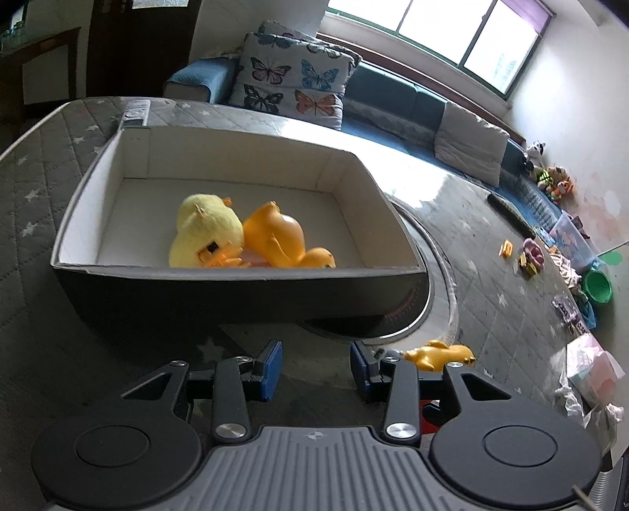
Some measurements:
Could you estimate how far point (x=204, y=57) is from the camera, in cm? Just the number.
116.2
Depth reading at point (x=199, y=319), in cm? Just the number.
20.4
Of point (x=475, y=89) and point (x=80, y=280), which lies nearer to the camera?
point (x=80, y=280)
Where along the depth axis is point (x=509, y=254), counting from the camera, in cm? Just the number.
45.5
Compute the depth of point (x=233, y=65) in camera coordinates. (in cm) Just the number.
118.5
In the actual world, point (x=509, y=254) is how far from point (x=475, y=89), in cm? Just the number.
260.4
Can you tell how far point (x=502, y=68) is from the camera, in cm? Just the number.
192.2
Please determine how far apart point (x=502, y=68) and point (x=204, y=57) are. (in cm) Just the number.
274.3
